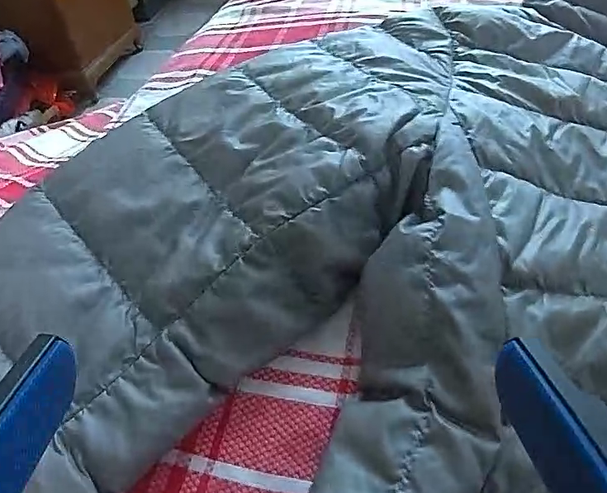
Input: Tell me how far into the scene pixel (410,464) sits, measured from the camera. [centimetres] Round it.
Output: ~17 cm
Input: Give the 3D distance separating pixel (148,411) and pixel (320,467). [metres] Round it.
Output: ~0.07 m
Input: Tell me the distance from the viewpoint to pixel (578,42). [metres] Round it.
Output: ~0.33 m
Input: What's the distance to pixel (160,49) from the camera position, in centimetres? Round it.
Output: ~163 cm
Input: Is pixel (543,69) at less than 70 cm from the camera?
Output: yep
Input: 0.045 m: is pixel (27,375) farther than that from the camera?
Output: yep
